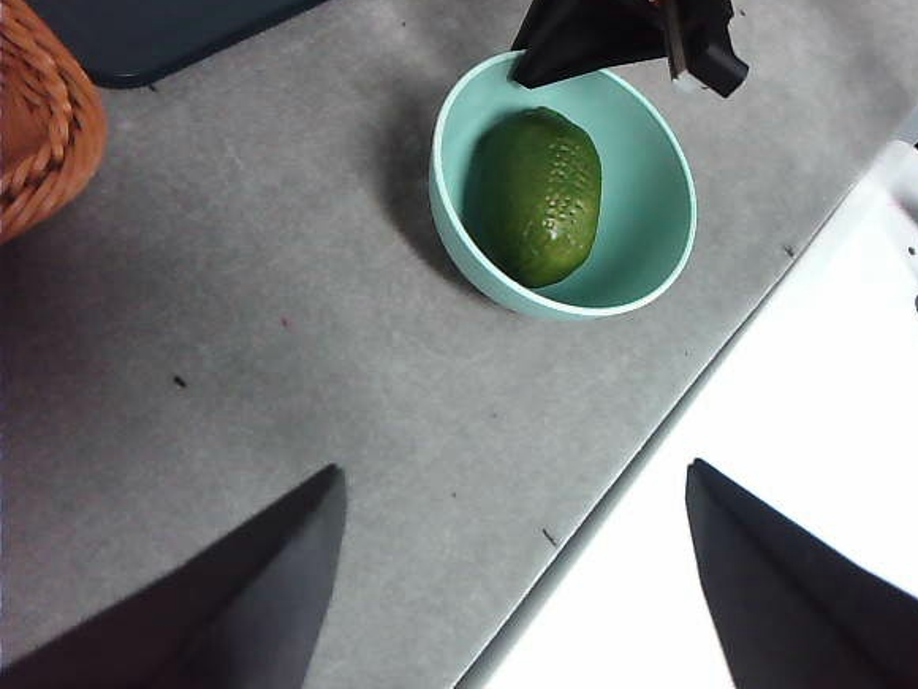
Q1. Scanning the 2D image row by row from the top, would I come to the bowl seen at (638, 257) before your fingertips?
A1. yes

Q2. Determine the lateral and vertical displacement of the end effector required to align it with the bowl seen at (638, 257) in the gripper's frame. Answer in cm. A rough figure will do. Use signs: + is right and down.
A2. [5, 2]

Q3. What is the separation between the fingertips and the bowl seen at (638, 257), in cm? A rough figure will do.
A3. 22

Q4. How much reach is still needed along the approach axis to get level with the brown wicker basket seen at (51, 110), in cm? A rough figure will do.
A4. 12

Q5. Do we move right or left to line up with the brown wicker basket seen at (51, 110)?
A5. left

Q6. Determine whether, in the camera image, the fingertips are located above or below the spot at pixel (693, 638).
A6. above

